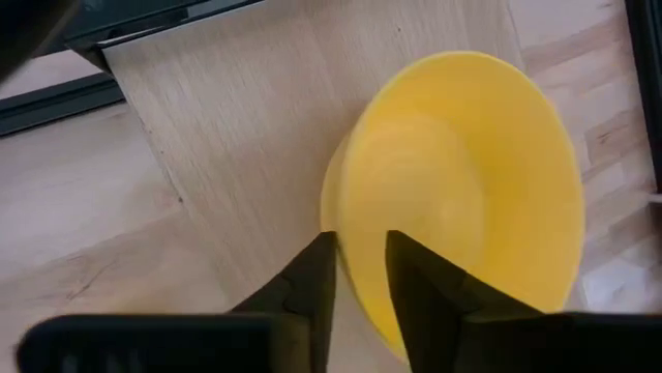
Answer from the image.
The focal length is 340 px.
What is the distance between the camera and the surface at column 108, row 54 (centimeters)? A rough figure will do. Around 13 centimeters
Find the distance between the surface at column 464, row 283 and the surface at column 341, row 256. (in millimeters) Around 45 millimeters
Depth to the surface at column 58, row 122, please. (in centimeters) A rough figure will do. Around 25 centimeters
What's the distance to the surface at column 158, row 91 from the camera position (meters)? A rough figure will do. Around 0.13 meters
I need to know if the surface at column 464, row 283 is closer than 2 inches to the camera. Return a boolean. False
